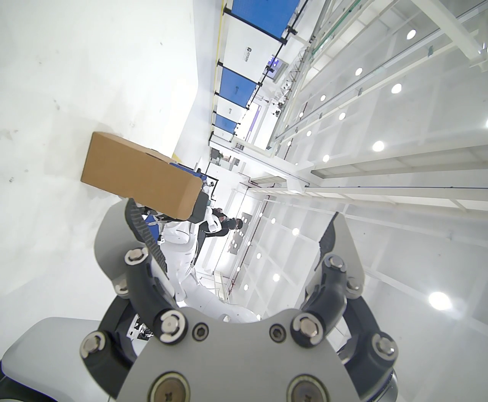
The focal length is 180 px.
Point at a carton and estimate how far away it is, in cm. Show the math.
Location: (137, 178)
Edge pixels: (87, 153), (205, 203)
Size in the image = sqrt((205 - 87)^2 + (203 - 153)^2) = 128 px
True size ≈ 21.9 cm
Depth = focal length * true size / size in the image = 180 * 21.9 / 128 = 30.8 cm
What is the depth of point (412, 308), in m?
5.462
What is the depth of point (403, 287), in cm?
586.2
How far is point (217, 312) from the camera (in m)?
0.637
